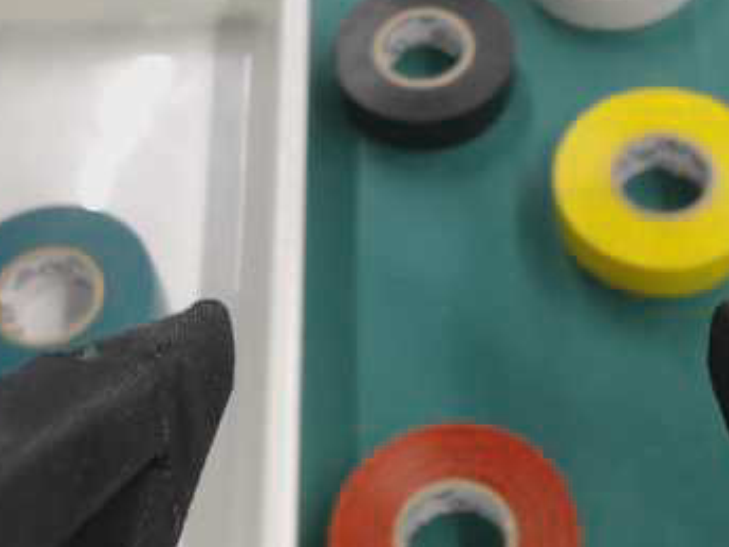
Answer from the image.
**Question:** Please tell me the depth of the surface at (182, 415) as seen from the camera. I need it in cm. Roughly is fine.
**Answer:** 15 cm

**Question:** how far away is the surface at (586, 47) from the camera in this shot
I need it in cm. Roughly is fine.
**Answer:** 51 cm

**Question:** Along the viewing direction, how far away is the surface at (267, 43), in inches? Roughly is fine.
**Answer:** 20 in

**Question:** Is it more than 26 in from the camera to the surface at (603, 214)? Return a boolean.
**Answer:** False

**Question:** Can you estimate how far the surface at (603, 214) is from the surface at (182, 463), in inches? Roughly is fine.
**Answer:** 13 in

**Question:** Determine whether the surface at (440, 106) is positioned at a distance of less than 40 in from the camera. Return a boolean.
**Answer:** True

